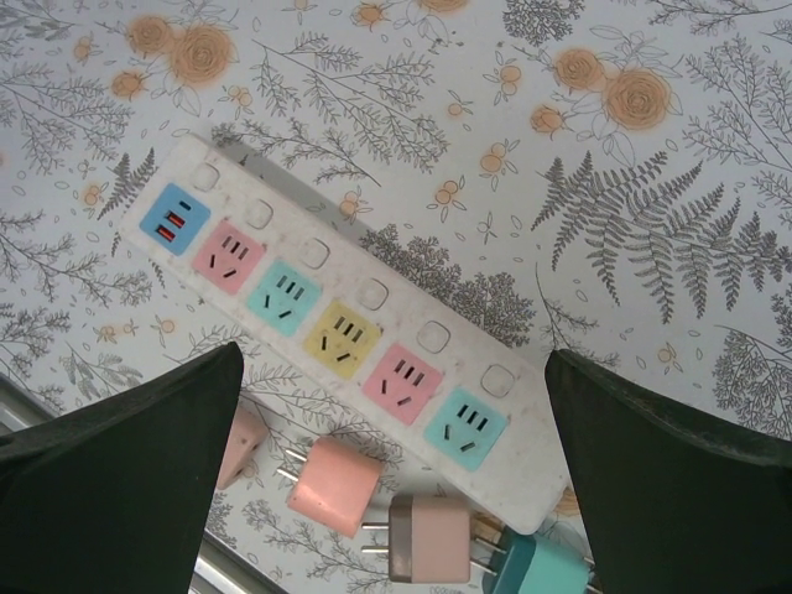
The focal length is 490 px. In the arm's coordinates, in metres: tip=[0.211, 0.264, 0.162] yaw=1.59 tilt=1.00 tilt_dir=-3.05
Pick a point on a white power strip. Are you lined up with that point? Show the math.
White power strip: pixel (430, 378)
Spot straight below the gripper: (421, 358)
Gap right in the image ≈ 0.004 m
Gap up in the image ≈ -0.011 m
Image right, in the arm's axes = (cos(yaw), sin(yaw)) = (cos(1.59), sin(1.59)) = (-0.019, 1.000)
Image up, in the arm's axes = (-sin(yaw), cos(yaw)) = (-1.000, -0.019)
Move = gap right · image right + gap up · image up = 0.004 · (-0.019, 1.000) + (-0.011) · (-1.000, -0.019) = (0.011, 0.004) m
New position = tip + move = (0.211, 0.264) + (0.011, 0.004) = (0.222, 0.268) m
Distance to move = √(0.011² + 0.004²) = 0.012 m
Lined up (within 0.02 m)? 0.012 < 0.02, so yes
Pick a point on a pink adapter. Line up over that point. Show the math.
Pink adapter: pixel (249, 432)
Spot straight below the gripper: (421, 358)
Gap right in the image ≈ -0.101 m
Gap up in the image ≈ -0.043 m
Image right, in the arm's axes = (cos(yaw), sin(yaw)) = (cos(1.59), sin(1.59)) = (-0.019, 1.000)
Image up, in the arm's axes = (-sin(yaw), cos(yaw)) = (-1.000, -0.019)
Move = gap right · image right + gap up · image up = -0.101 · (-0.019, 1.000) + (-0.043) · (-1.000, -0.019) = (0.045, -0.100) m
New position = tip + move = (0.211, 0.264) + (0.045, -0.100) = (0.256, 0.164) m
Distance to move = √(0.045² + (-0.100)²) = 0.110 m
Lined up before the move (within 0.02 m)? 0.110 ≥ 0.02, so no
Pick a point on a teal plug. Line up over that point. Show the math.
Teal plug: pixel (526, 563)
Spot straight below the gripper: (421, 358)
Gap right in the image ≈ 0.055 m
Gap up in the image ≈ -0.108 m
Image right, in the arm's axes = (cos(yaw), sin(yaw)) = (cos(1.59), sin(1.59)) = (-0.019, 1.000)
Image up, in the arm's axes = (-sin(yaw), cos(yaw)) = (-1.000, -0.019)
Move = gap right · image right + gap up · image up = 0.055 · (-0.019, 1.000) + (-0.108) · (-1.000, -0.019) = (0.107, 0.057) m
New position = tip + move = (0.211, 0.264) + (0.107, 0.057) = (0.318, 0.321) m
Distance to move = √(0.107² + 0.057²) = 0.121 m
Lined up before the move (within 0.02 m)? 0.121 ≥ 0.02, so no
